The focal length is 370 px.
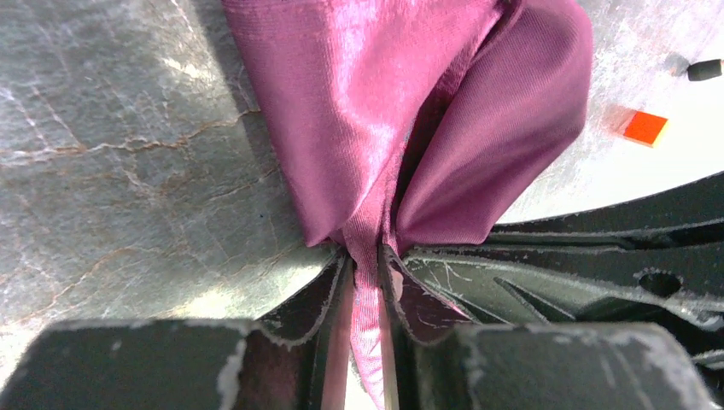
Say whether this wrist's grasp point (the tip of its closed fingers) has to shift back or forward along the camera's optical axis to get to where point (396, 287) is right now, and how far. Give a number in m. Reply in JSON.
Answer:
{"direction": "back", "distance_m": 0.051}

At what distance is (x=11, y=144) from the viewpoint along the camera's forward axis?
0.07m

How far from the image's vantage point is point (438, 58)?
0.12 metres

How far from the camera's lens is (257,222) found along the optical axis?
11.5 centimetres

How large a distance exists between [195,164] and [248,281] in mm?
47

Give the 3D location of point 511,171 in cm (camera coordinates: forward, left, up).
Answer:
(14.2, -5.6, 1.3)

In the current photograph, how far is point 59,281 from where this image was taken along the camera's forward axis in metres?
0.09

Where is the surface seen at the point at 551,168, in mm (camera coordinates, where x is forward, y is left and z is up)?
(262, -131, 27)

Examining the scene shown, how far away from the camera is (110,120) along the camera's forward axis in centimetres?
7.7

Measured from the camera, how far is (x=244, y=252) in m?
0.12

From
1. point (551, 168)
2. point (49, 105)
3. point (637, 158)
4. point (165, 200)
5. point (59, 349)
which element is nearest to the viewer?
point (59, 349)

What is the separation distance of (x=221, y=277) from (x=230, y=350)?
0.298 ft

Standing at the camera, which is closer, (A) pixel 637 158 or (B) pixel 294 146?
(B) pixel 294 146

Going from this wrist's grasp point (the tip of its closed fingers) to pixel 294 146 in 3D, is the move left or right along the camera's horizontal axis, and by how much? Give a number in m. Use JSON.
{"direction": "left", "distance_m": 0.018}

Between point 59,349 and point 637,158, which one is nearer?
point 59,349

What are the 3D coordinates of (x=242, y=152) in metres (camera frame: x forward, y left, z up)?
(0.101, 0.034, 0.015)

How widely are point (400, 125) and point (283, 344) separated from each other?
0.09 metres

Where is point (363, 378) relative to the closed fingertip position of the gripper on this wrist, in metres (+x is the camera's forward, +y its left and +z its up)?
(0.059, 0.001, -0.079)

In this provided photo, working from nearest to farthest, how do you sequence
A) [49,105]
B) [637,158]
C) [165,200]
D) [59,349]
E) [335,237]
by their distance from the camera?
[59,349] < [49,105] < [165,200] < [335,237] < [637,158]

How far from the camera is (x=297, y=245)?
0.431ft

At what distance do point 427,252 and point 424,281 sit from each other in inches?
0.60

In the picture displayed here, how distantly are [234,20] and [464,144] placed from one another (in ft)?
0.27

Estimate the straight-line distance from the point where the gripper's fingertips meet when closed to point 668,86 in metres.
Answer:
0.41

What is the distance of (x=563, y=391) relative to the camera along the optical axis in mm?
30

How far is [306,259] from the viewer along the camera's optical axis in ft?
0.45

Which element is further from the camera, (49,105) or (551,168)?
(551,168)

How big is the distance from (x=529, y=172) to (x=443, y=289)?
0.185 ft
